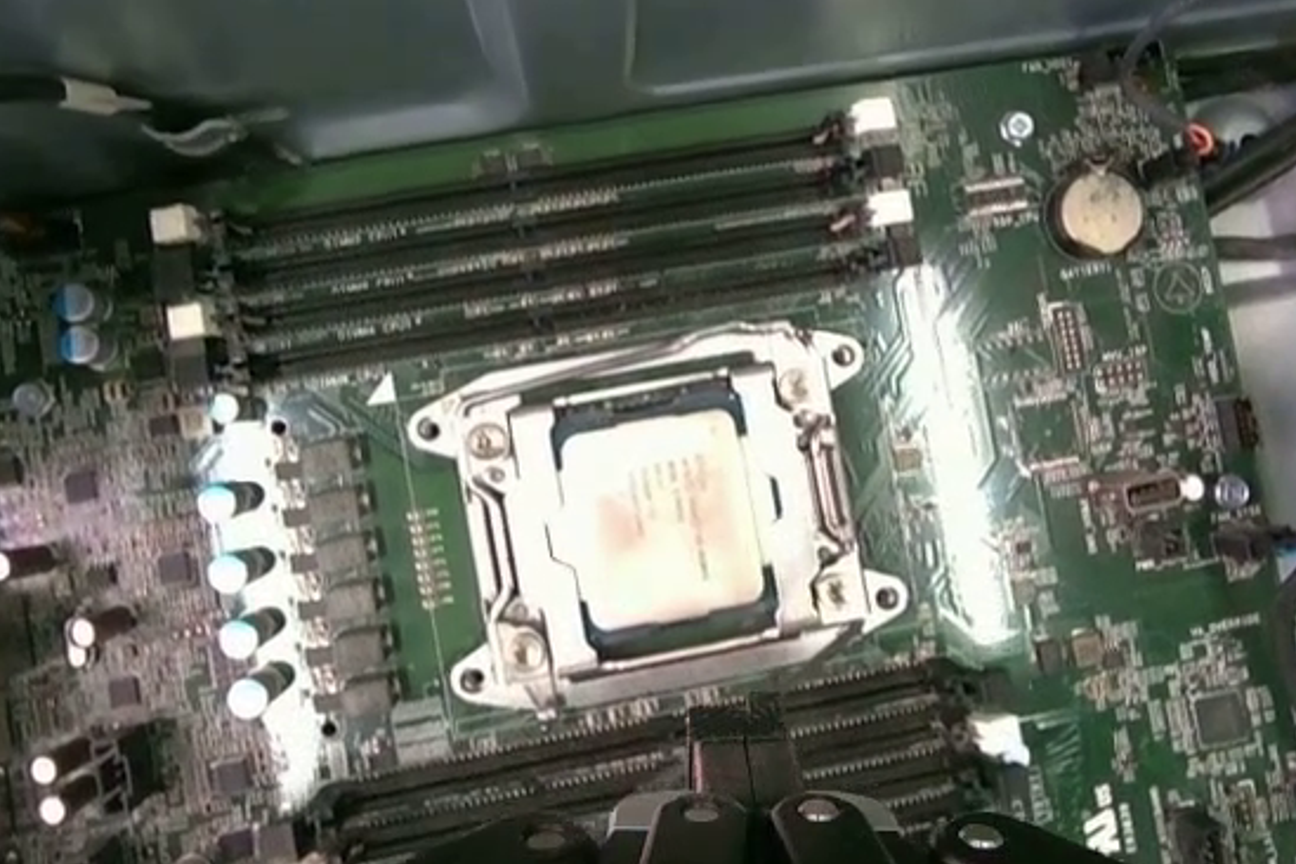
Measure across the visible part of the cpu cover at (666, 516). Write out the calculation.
Real size ≈ 8.3 cm
Edge pixels: (473, 554), (846, 481)
Apparent size = √((846 - 473)² + (554 - 481)²) = 380 px
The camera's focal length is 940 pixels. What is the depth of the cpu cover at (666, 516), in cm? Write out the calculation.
Depth = focal length · real size / apparent size = 940 · 8.3 / 380 = 20.5 cm
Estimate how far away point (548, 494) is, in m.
0.202
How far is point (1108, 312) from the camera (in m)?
0.222
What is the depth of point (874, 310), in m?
0.217
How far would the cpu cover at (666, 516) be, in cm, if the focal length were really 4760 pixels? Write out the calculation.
Depth = focal length · real size / apparent size = 4760 · 8.3 / 380 = 104.0 cm
